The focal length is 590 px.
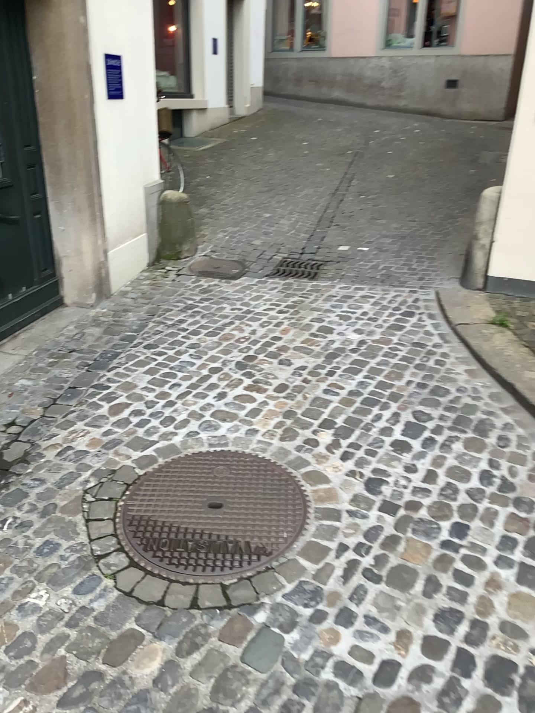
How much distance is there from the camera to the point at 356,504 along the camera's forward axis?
226 cm

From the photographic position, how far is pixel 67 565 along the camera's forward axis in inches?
77.3

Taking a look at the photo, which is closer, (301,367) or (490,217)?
(301,367)

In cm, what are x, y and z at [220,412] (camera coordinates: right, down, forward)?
(-22, 31, 287)

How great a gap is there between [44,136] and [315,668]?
11.0 ft

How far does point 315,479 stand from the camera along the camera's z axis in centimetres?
241

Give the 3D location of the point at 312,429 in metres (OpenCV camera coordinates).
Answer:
(0.21, 0.37, 2.73)

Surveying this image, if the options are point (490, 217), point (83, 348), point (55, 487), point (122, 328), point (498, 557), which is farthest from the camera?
point (490, 217)

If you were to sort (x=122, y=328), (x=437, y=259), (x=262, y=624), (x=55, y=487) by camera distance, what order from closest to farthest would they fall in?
(x=262, y=624)
(x=55, y=487)
(x=122, y=328)
(x=437, y=259)

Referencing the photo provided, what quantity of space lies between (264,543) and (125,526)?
1.67ft

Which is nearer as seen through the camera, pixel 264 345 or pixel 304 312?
pixel 264 345

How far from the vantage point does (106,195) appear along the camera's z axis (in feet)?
13.7

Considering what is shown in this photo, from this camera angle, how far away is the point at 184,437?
2678mm

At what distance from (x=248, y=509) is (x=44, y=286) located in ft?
7.85

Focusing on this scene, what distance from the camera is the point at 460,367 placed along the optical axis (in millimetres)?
3275

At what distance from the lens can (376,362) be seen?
10.9 ft

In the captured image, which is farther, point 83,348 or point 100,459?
point 83,348

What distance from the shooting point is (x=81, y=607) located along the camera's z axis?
1.81 m

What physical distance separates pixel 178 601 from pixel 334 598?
49 cm

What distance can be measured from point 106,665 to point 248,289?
3170 millimetres

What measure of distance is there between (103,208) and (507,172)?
274cm

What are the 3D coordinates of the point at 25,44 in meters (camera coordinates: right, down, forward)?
(-1.41, -1.78, 3.46)

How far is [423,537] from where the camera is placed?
82.5 inches
